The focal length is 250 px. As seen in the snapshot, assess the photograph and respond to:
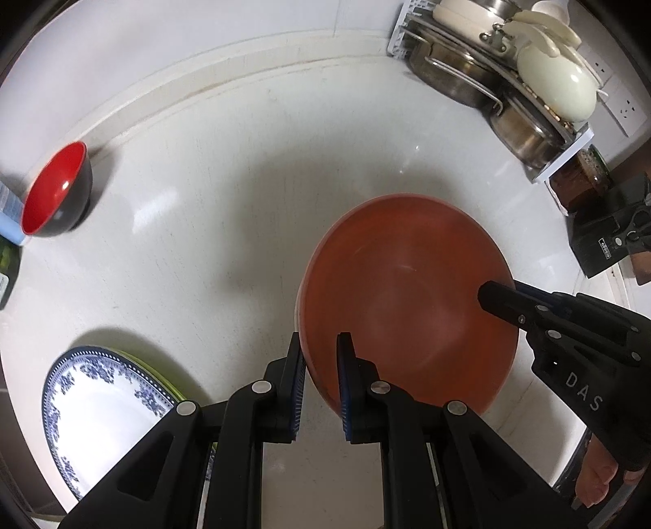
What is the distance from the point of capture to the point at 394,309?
143mm

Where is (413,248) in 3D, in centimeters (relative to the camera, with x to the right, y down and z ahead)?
(5.4, -1.7, 14.3)

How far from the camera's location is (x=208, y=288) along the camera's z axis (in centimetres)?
18.1

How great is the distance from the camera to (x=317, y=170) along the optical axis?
22.7 cm

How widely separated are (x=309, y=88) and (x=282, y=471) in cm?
42.7

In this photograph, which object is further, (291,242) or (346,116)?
(346,116)

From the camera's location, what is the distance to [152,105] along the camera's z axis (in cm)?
21.8

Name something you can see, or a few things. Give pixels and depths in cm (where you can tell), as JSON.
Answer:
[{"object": "black box", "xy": [606, 235]}, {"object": "blue-patterned plate", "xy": [106, 411]}, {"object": "large orange bowl", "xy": [407, 301], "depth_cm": 14.5}, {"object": "cream pot", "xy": [557, 81]}]

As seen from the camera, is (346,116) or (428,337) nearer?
(428,337)

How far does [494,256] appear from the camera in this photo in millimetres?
121

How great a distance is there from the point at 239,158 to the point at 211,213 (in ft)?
0.22

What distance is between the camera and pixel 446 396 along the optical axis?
0.12 m

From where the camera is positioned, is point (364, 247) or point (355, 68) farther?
point (355, 68)

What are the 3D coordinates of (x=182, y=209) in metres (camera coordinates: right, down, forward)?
(-0.128, -0.061, 0.198)

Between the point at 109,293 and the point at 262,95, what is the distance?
0.29 meters

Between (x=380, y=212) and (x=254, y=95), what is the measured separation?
27.0cm

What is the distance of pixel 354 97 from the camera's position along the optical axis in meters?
0.28

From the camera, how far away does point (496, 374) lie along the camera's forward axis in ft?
0.35
